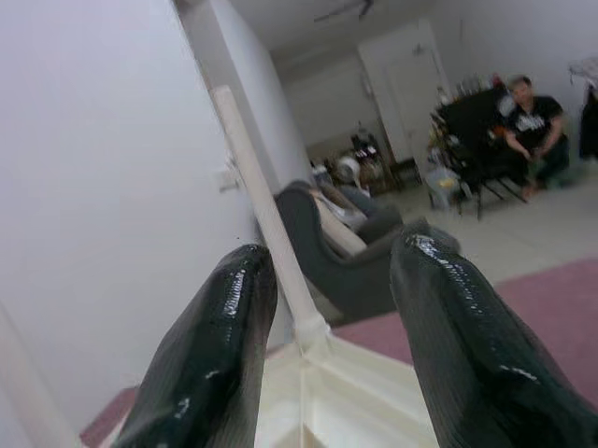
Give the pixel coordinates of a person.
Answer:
(533,135)

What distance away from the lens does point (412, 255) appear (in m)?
0.088

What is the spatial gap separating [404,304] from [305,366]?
16.84 inches

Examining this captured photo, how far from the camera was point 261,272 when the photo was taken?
0.269 feet

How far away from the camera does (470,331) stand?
0.062 metres

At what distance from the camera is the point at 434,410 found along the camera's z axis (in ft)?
0.247

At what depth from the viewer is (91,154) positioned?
0.856 meters

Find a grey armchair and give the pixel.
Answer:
[360, 246]

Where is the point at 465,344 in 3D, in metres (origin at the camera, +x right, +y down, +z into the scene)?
(0.026, 0.021, 0.062)

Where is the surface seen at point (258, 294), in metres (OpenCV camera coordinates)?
(-0.009, 0.015, 0.078)

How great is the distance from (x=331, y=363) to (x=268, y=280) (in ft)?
1.372

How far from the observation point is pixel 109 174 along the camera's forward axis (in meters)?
0.885

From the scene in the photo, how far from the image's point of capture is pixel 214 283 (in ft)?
0.244

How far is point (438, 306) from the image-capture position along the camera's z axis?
7.1 cm
